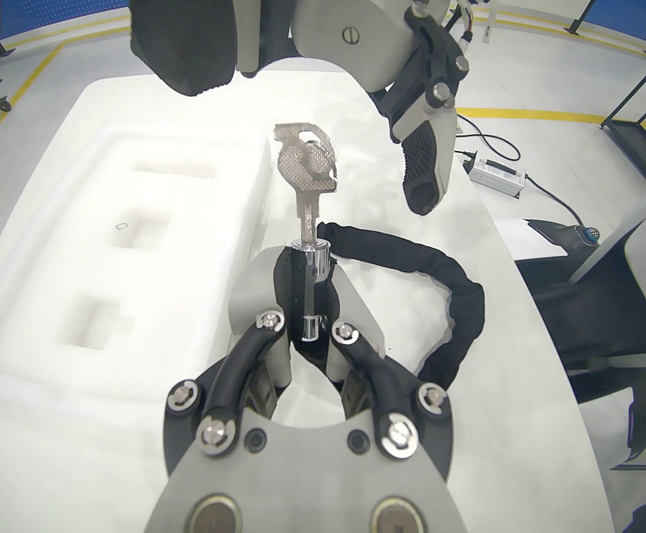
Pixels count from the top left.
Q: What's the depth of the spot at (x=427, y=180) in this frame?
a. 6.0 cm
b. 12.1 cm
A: b
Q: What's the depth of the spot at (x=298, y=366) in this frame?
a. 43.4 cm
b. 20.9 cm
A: b
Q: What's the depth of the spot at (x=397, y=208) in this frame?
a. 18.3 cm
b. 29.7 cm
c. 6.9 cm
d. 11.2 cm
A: b
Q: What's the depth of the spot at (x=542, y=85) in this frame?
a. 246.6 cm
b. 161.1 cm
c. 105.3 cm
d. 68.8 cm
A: b
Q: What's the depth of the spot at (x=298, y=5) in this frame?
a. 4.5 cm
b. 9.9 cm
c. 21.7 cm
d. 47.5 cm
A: b
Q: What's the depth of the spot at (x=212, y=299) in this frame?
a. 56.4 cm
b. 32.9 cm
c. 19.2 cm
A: c
